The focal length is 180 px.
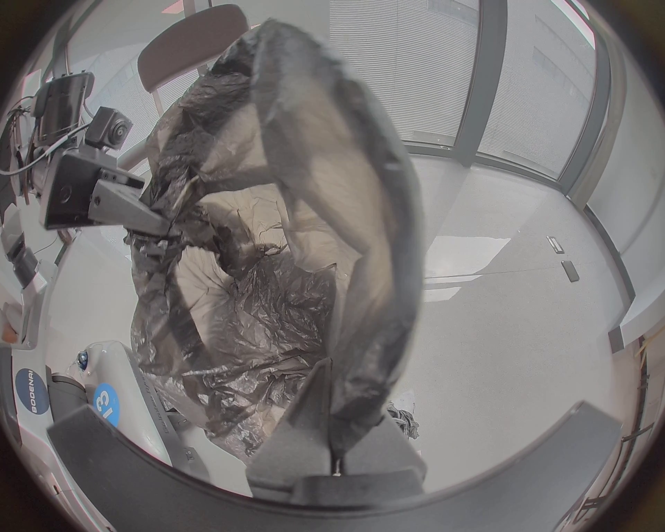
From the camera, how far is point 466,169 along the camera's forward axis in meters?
0.90

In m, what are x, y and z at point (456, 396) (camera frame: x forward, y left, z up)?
(0.316, -0.298, -0.311)

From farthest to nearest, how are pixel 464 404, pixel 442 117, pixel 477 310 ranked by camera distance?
pixel 442 117
pixel 477 310
pixel 464 404

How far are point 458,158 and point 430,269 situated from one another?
3.296ft

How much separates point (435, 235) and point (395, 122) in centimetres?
79.8

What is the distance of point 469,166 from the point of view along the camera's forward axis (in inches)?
35.64

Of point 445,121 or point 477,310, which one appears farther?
point 445,121

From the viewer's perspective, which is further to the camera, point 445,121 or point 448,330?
point 445,121

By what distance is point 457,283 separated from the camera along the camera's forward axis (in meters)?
0.49

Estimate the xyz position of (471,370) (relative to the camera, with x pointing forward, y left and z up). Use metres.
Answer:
(0.345, -0.356, -0.265)

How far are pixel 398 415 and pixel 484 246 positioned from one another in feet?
2.18

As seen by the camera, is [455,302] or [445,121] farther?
[445,121]

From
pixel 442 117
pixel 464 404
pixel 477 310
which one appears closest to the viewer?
pixel 464 404

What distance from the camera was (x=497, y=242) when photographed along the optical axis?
566mm

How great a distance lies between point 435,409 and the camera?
307 mm

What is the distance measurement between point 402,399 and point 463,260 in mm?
479

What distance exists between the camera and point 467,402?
301 mm

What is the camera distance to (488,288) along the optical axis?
18.35 inches

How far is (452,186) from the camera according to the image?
0.78 meters

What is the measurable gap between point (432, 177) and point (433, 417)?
3.323 feet

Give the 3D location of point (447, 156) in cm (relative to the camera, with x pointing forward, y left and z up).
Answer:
(95.0, -76.5, 72.4)

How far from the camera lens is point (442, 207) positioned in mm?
684

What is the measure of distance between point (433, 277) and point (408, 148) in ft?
2.92
